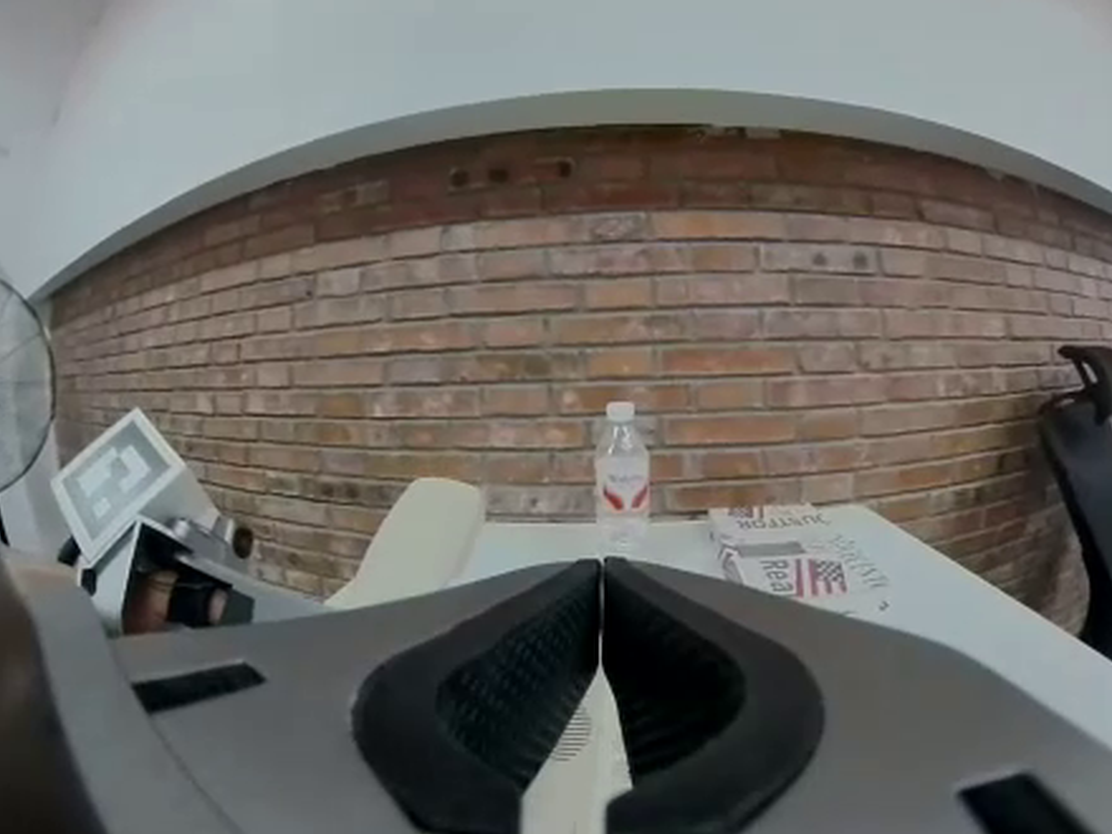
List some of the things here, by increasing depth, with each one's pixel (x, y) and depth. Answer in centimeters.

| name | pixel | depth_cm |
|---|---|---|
| newspaper | [797, 552] | 42.3 |
| clear plastic bottle | [622, 458] | 43.1 |

